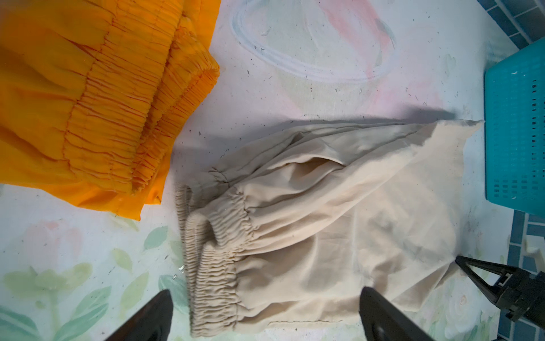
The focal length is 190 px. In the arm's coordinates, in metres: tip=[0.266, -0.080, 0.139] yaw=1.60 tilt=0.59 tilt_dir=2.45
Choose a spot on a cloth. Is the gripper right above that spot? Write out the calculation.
Cloth: at (110, 69)
Where the gripper would land: (216, 228)
Gap right in the picture: about -0.080 m
Gap up in the picture: about 0.125 m
Picture right, in the arm's axes = (cos(yaw), sin(yaw)) = (cos(1.60), sin(1.60)) = (-0.029, 1.000)
Picture up, in the arm's axes = (-sin(yaw), cos(yaw)) = (-1.000, -0.029)
Move = gap right * picture right + gap up * picture up = -0.080 * (-0.029, 1.000) + 0.125 * (-1.000, -0.029) = (-0.123, -0.084) m
Goal = tip + move = (0.266, -0.080) + (-0.123, -0.084) = (0.143, -0.164) m
Length of the move = sqrt((-0.123)^2 + (-0.084)^2) = 0.149 m
Lined up (within 0.02 m)? 0.149 >= 0.02, so no
